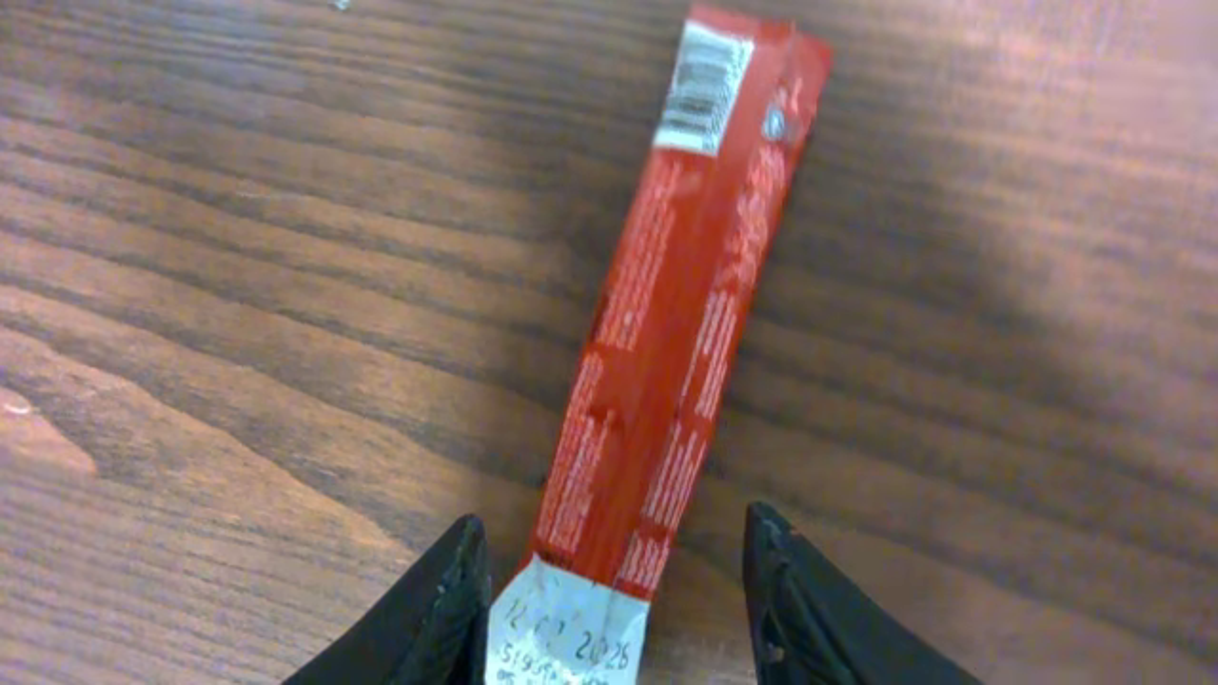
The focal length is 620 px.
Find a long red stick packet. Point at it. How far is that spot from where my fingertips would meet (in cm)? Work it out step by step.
Where the fingertips would meet: at (602, 566), depth ~ 9.5 cm
Long red stick packet: at (568, 609), depth ~ 10.3 cm
Forward = object depth - fingertip depth = 10.3 - 9.5 = 0.8 cm
Right of the fingertips ~ -0.6 cm
Down from the fingertips ~ 1.0 cm
Total distance = sqrt(forward**2 + right**2 + down**2) = sqrt(0.8**2 + (-0.6)**2 + 1.0**2) = 1.4 cm
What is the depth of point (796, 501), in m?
0.117
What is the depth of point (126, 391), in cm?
13.6
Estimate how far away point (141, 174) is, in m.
0.148
